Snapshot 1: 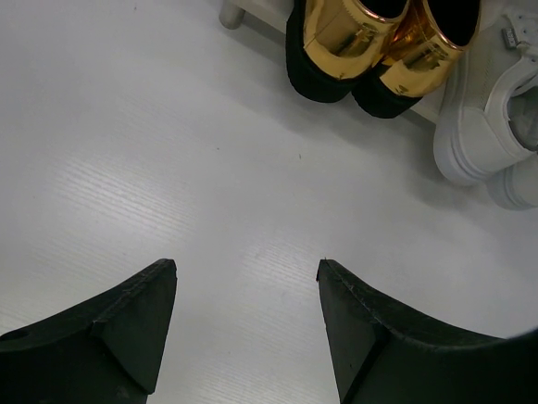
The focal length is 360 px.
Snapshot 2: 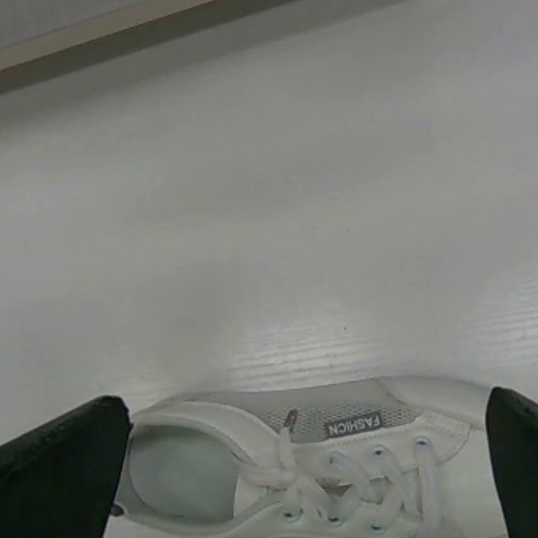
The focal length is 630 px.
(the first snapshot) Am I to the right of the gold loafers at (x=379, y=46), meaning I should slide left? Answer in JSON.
{"estimate": false}
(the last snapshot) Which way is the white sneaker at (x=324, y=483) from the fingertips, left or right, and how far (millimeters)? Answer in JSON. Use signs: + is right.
{"right_mm": 4}
